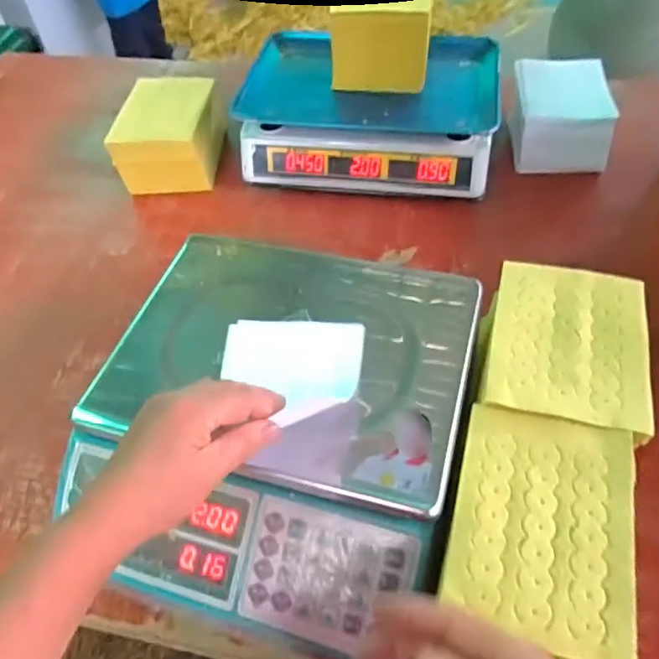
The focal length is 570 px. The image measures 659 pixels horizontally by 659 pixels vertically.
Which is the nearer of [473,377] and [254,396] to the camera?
[254,396]

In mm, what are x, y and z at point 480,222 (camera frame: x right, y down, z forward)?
(190, -134, 713)

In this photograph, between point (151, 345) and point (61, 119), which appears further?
point (61, 119)

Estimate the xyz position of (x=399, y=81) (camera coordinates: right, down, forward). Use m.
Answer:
(0.087, -0.309, 0.710)

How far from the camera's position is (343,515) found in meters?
0.411

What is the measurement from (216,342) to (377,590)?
0.233m

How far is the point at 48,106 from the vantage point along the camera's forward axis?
40.40 inches

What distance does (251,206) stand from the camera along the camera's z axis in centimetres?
75.6

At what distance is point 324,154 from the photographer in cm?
71.6

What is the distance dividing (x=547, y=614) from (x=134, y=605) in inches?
12.24

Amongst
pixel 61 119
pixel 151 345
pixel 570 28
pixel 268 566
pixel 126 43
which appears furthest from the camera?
pixel 126 43

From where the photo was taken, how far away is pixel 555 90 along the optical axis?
74.1 cm

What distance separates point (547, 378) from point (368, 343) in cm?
14.7

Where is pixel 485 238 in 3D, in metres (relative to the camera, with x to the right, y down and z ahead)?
(0.190, -0.111, 0.695)

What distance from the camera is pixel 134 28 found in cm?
243.7

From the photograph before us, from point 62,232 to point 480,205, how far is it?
550 mm

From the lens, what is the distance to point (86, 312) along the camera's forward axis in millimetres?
660

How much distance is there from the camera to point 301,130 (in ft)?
2.338

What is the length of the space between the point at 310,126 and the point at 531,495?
0.513 metres

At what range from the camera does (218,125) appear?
83.7cm

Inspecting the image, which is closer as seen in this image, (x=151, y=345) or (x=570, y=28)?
(x=151, y=345)

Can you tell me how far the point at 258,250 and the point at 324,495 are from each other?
0.261 meters

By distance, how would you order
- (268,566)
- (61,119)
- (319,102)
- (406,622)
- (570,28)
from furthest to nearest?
(570,28) → (61,119) → (319,102) → (268,566) → (406,622)
